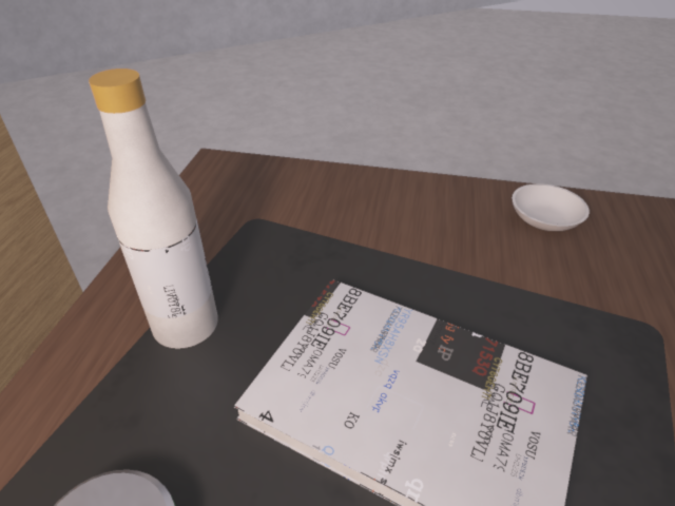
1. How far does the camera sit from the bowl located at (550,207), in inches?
That's 23.4 inches.
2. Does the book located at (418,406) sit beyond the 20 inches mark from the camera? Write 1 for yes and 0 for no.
0
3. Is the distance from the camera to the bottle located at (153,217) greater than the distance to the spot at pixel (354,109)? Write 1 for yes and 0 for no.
0
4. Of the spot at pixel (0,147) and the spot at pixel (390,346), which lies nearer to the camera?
The spot at pixel (390,346) is closest.
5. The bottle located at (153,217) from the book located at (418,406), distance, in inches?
The distance is about 9.4 inches.
